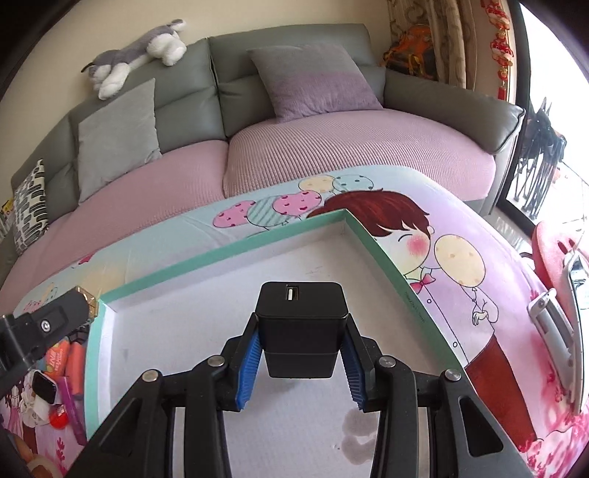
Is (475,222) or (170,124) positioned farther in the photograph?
(170,124)

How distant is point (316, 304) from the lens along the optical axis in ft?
0.338

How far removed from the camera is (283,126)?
1.927 feet

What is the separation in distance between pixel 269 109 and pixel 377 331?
839mm

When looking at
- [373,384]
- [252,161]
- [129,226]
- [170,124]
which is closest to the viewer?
[373,384]

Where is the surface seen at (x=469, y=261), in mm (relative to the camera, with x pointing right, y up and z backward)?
(171, -2, -180)

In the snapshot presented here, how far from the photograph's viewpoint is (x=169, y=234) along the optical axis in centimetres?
29.1

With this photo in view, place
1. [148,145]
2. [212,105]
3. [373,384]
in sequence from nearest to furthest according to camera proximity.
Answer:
[373,384], [148,145], [212,105]

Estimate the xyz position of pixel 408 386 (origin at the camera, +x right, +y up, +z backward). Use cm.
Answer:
(3.7, -4.2, -6.1)

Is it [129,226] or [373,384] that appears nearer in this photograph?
[373,384]

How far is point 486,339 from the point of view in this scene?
0.129 m

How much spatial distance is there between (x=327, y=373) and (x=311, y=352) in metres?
0.023

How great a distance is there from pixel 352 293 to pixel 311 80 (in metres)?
0.762

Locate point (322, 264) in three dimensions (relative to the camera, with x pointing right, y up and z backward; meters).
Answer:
(0.022, -0.004, -0.212)

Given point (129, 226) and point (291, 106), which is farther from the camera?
point (291, 106)

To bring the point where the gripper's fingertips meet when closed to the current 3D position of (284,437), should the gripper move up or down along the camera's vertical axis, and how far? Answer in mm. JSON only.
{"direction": "down", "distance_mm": 82}

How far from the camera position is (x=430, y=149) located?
0.435 meters

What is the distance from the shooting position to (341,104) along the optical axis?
64.7cm

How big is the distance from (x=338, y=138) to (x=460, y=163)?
0.337 m

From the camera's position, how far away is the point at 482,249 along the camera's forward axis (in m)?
0.188

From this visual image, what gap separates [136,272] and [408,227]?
0.338m

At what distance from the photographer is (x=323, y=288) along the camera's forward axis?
0.112 metres

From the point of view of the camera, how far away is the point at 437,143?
1.494 ft

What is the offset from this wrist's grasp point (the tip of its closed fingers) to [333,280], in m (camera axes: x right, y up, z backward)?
(0.029, 0.018, -0.069)

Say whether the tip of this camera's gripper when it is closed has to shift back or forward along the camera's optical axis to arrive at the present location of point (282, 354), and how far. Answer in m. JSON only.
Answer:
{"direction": "back", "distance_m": 0.022}

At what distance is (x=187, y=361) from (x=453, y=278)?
24.5cm

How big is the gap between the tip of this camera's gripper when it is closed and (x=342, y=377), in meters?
0.056
